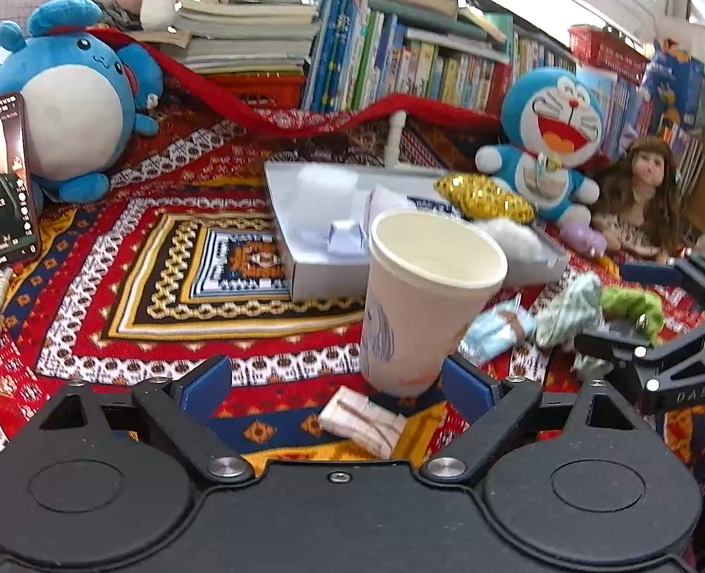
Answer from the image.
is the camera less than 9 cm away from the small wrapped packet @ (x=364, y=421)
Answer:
No.
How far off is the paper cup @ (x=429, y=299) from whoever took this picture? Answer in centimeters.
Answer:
17.3 cm.
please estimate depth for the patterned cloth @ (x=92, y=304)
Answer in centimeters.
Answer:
23.0 cm.
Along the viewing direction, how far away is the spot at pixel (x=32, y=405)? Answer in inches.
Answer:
6.0 in.
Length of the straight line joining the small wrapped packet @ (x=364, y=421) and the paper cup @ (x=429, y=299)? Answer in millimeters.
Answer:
76 mm.
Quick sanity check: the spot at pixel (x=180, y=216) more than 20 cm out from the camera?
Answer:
Yes.
